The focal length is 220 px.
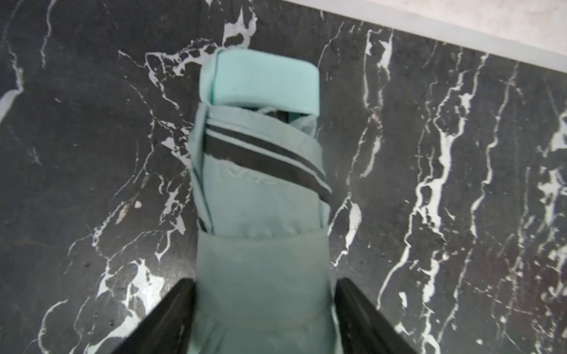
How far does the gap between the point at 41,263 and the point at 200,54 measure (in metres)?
0.131

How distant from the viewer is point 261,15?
0.116 metres

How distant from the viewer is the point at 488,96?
0.156m

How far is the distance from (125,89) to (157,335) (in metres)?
0.106

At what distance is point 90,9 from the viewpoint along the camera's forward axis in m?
0.097

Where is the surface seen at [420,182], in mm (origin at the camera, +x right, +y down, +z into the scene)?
(89, 3, 150)

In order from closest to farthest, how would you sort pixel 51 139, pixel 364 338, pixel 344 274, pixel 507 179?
pixel 364 338
pixel 51 139
pixel 344 274
pixel 507 179

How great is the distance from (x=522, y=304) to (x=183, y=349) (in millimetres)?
239

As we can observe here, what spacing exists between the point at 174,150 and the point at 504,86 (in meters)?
0.219

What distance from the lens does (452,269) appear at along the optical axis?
0.162 metres

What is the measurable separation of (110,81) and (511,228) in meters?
0.273

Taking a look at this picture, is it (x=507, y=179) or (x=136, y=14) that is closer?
(x=136, y=14)

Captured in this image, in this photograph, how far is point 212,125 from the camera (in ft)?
0.263

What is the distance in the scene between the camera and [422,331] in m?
0.161

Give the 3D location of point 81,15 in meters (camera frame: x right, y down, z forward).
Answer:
(-0.100, -0.075, 0.096)

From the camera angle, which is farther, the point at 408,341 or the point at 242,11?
the point at 408,341

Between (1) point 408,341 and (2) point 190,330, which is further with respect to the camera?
(1) point 408,341

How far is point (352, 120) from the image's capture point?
134 millimetres

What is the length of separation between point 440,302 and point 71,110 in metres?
0.251

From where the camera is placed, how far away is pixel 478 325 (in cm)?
17.3

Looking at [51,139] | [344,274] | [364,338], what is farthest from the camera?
[344,274]

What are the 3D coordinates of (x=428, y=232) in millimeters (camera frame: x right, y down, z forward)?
(96, 34, 155)

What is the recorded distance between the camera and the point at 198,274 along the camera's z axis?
86 millimetres
